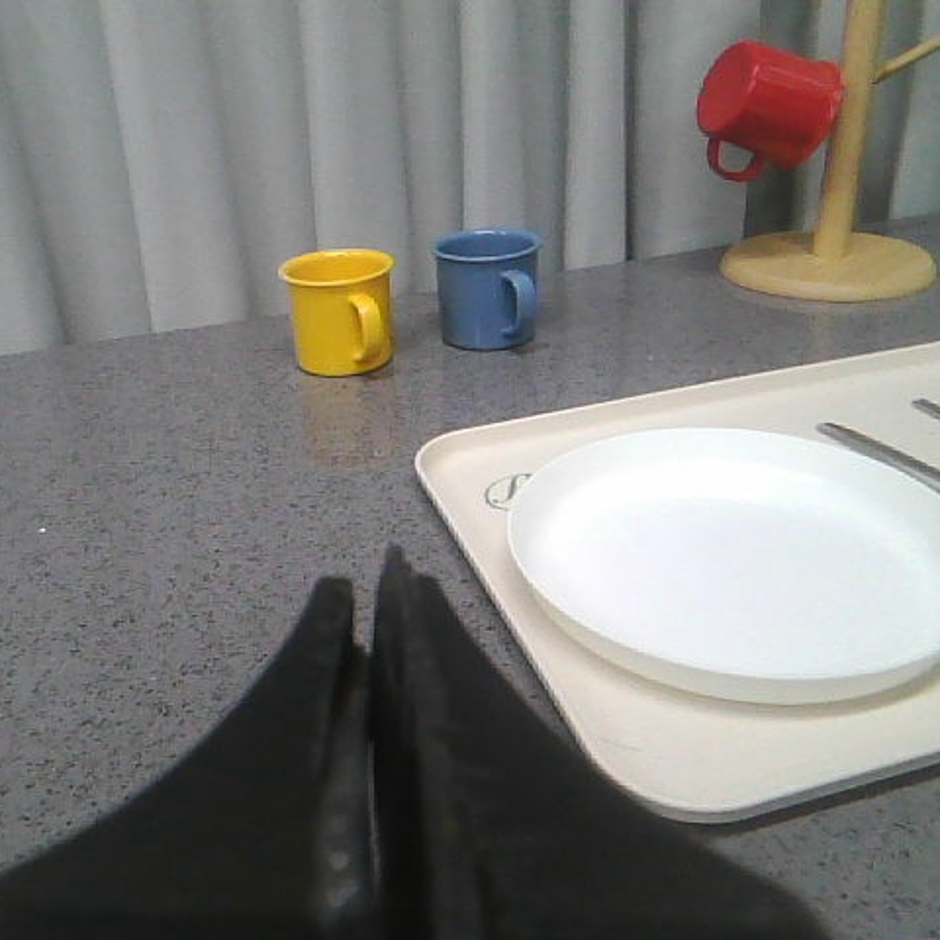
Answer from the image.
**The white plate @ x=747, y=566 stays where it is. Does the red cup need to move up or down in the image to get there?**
Down

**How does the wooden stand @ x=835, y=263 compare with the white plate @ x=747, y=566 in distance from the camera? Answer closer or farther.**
Farther

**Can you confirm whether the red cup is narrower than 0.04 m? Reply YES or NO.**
NO

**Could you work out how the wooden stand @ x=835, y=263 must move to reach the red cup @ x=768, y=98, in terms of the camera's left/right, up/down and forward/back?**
0.083 m left, then 0.096 m up, then 0.082 m back

